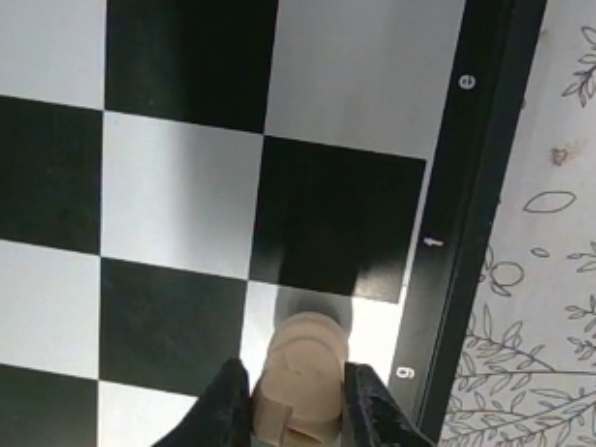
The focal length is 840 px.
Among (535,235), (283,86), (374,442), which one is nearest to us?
(374,442)

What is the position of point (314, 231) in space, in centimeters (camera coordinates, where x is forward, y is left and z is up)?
(17.0, -0.3, -0.2)

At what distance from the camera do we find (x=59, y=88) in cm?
16.4

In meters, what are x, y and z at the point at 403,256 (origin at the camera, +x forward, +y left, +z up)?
(0.170, -0.021, -0.007)

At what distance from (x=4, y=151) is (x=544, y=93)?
0.360 feet

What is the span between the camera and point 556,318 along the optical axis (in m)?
0.19

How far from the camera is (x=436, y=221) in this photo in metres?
0.17

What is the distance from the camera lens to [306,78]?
15.8 centimetres

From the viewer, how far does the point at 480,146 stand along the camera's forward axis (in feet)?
0.52

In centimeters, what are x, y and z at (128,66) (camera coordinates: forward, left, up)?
(16.1, 3.2, 3.0)

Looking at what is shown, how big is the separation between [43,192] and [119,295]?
2.7 cm

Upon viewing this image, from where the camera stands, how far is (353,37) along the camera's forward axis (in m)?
0.15

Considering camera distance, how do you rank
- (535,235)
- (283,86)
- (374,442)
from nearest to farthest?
1. (374,442)
2. (283,86)
3. (535,235)

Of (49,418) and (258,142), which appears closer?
(258,142)

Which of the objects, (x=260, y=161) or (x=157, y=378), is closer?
(x=260, y=161)

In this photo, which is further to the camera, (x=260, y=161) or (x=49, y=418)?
(x=49, y=418)

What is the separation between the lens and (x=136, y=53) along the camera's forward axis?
6.30 inches

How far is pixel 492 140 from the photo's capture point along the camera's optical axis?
159mm

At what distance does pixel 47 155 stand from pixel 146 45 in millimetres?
31

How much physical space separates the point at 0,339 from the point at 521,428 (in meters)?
0.12

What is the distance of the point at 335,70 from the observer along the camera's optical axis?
0.516 ft

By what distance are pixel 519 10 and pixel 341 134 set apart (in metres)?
0.04
